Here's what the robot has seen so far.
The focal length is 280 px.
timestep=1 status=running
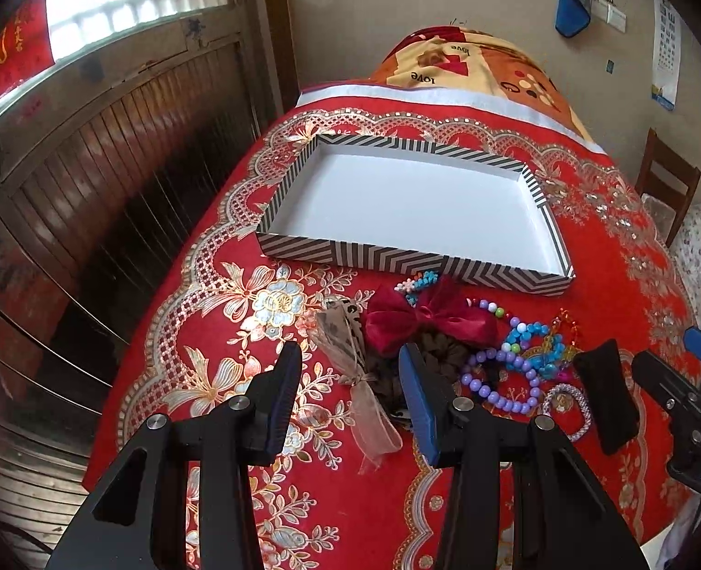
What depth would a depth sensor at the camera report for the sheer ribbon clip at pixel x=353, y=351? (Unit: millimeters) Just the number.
200
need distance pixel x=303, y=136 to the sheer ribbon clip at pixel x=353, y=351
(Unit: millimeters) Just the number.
410
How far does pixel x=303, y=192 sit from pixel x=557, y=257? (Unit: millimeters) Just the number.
321
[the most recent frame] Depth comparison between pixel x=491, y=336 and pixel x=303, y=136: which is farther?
pixel x=303, y=136
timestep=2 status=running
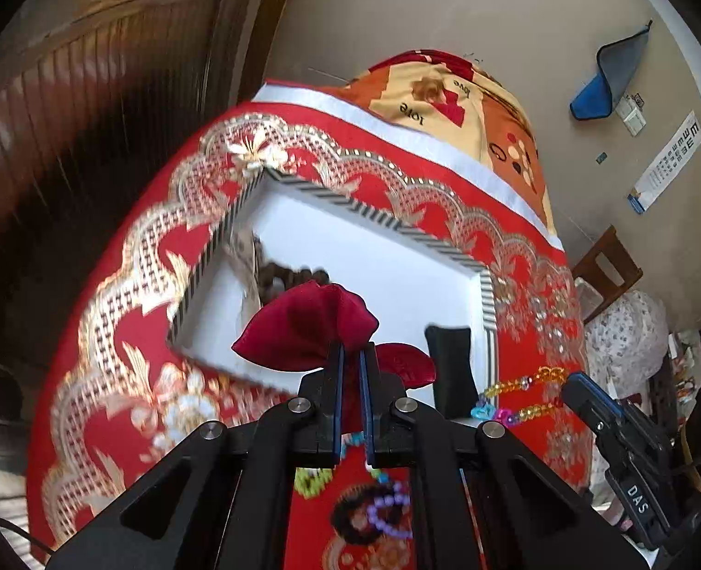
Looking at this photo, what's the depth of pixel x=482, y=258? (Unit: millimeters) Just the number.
438
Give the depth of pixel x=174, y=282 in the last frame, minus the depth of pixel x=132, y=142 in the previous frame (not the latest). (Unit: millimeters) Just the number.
-56
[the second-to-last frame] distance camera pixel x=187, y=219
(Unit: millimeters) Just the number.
470
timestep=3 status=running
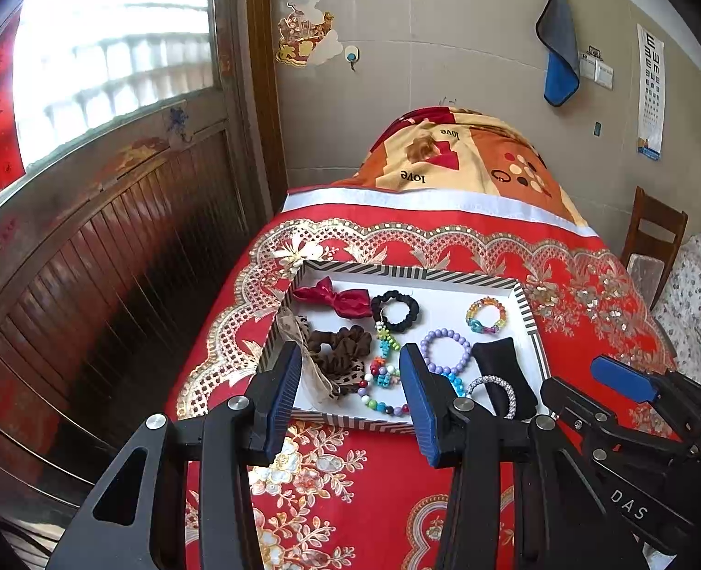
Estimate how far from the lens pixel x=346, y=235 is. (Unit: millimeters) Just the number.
488
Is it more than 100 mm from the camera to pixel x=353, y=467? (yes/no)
Yes.
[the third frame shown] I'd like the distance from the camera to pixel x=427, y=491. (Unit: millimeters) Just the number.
213
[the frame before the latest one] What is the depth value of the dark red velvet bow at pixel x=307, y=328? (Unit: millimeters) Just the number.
119
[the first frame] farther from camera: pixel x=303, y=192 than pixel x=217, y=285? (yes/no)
Yes.
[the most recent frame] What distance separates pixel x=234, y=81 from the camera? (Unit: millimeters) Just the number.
523
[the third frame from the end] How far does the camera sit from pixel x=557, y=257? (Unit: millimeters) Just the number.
258
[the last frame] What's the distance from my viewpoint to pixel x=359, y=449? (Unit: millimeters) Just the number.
250
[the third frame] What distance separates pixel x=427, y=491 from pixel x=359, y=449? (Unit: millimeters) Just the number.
82
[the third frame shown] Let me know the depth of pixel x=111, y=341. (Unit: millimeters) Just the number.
299
